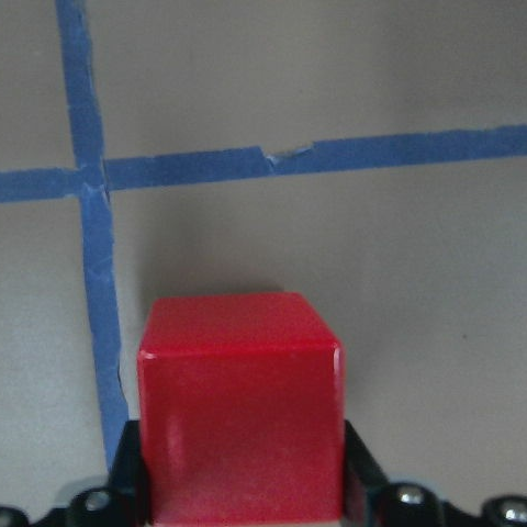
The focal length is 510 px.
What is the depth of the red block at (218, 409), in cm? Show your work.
True size ≈ 4.8 cm
Edges: (141, 412), (342, 405)
Apparent size = √((342 - 141)² + (412 - 405)²) = 201 px
Depth = focal length · true size / apparent size = 510 · 4.8 / 201 = 12.2 cm
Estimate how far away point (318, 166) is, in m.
0.163
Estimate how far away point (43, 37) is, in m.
0.154
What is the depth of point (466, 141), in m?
0.162
